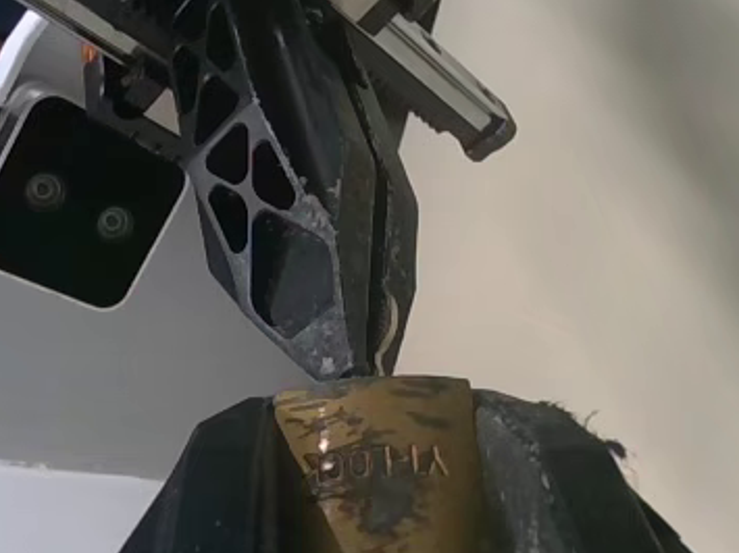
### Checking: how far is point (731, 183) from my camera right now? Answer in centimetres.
25.1

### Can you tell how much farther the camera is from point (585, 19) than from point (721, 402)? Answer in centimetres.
11.3

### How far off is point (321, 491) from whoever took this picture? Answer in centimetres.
8.7

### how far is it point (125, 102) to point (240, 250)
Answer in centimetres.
6.0

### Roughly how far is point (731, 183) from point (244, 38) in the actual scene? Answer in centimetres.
18.2

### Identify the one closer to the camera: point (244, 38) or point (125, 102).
point (244, 38)

